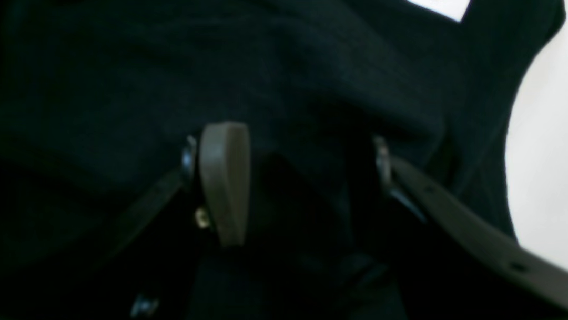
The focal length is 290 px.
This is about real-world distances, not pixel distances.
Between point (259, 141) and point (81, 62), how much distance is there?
79mm

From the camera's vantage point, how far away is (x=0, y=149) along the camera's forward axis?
0.113 m

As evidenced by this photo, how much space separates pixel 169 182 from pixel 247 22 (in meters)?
0.074

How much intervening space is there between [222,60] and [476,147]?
4.34 inches

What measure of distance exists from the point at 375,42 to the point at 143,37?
9.4cm

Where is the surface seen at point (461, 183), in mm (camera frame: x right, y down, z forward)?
(72, 10, 113)

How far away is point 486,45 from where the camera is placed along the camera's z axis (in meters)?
0.119

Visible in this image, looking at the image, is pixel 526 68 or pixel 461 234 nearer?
pixel 461 234

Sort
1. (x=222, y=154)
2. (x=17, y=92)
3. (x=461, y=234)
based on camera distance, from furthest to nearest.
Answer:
(x=17, y=92)
(x=222, y=154)
(x=461, y=234)

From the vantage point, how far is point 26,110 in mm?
117

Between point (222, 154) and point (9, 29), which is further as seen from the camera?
point (9, 29)

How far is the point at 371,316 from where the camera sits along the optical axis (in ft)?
0.370

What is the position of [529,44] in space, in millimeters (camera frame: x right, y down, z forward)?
(104, -49, 118)

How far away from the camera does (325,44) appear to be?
114 millimetres

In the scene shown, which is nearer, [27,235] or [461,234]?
[461,234]

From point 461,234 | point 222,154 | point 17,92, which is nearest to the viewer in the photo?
point 461,234

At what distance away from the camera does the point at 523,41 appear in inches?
4.65

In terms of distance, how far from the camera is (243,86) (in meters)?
0.119

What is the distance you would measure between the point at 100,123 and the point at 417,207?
4.70 inches

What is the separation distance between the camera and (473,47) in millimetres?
120

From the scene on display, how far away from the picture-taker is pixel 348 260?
0.372ft

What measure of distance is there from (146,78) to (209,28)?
0.107ft

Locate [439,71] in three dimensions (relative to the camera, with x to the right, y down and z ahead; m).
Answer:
(0.066, -0.037, 0.119)
